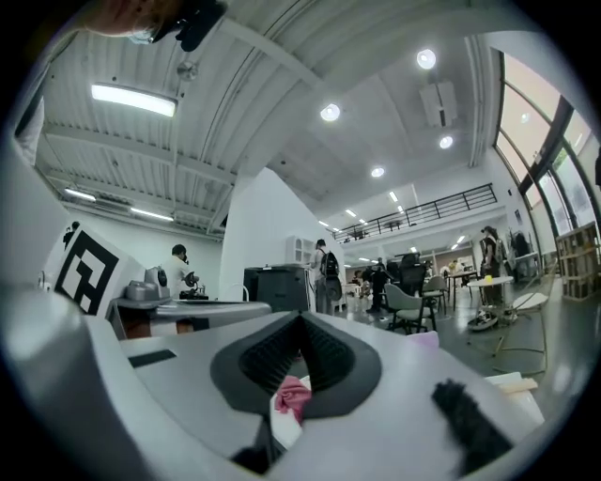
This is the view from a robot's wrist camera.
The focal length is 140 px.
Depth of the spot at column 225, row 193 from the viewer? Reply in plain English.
Roughly 7.8 feet from the viewpoint.
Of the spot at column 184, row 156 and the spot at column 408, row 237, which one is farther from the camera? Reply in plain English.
The spot at column 408, row 237, it's more distant.
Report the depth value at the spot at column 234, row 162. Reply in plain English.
It's 6.2 feet away.
